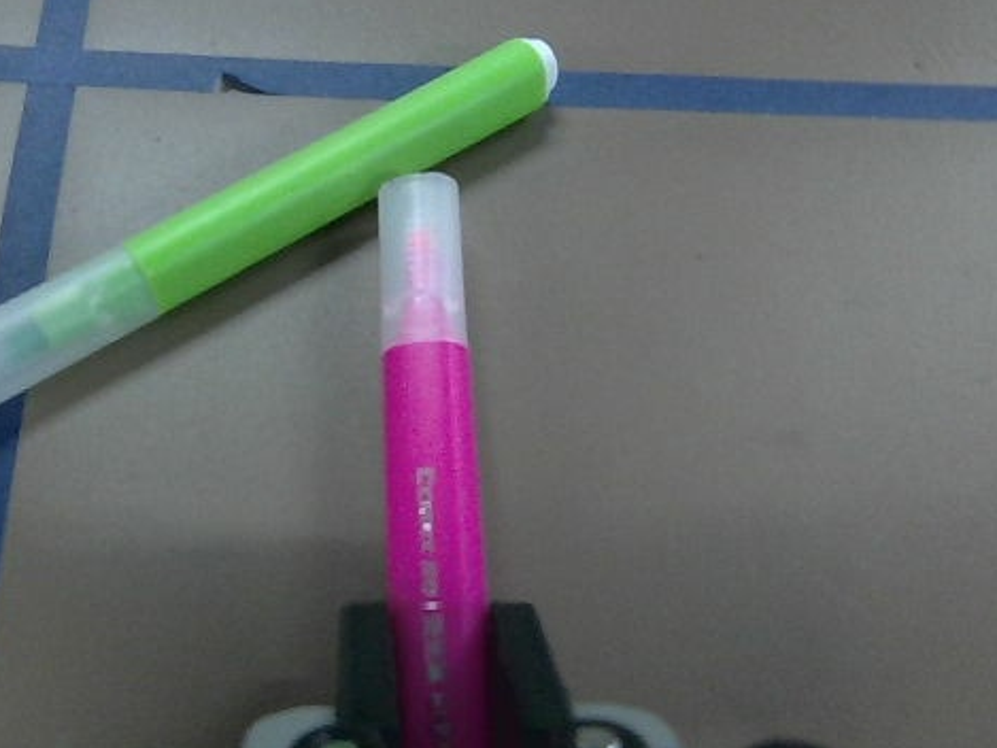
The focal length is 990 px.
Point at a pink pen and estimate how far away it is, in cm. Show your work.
Location: (438, 589)
Endpoints: (388, 502), (479, 497)
Apparent span = sqrt((479 - 388)**2 + (502 - 497)**2) = 91 px
Real span ~ 1.5 cm
Distance = focal length * real span / apparent span = 990 * 1.5 / 91 = 16.3 cm
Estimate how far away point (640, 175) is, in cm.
21.0
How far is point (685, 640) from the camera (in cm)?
16.6
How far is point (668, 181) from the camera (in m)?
0.210
